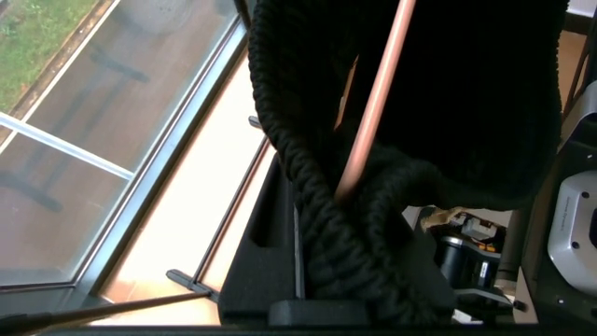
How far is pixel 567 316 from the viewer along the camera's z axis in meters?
0.345

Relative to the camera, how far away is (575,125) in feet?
1.328

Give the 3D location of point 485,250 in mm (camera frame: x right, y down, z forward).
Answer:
(610, 263, 986)

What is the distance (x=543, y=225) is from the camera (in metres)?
0.380

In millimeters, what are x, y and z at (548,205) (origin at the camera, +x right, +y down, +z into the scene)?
(319, 46, 386)

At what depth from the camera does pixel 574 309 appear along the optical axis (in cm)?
35.0

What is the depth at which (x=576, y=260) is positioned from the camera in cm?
35.1

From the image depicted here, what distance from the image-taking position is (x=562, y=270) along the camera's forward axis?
35.7cm

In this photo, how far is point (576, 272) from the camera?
351mm

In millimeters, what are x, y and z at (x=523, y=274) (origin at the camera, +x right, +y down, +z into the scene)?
(280, 131, 375)

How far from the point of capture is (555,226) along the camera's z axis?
1.221 ft

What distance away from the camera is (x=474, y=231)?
3.418 feet
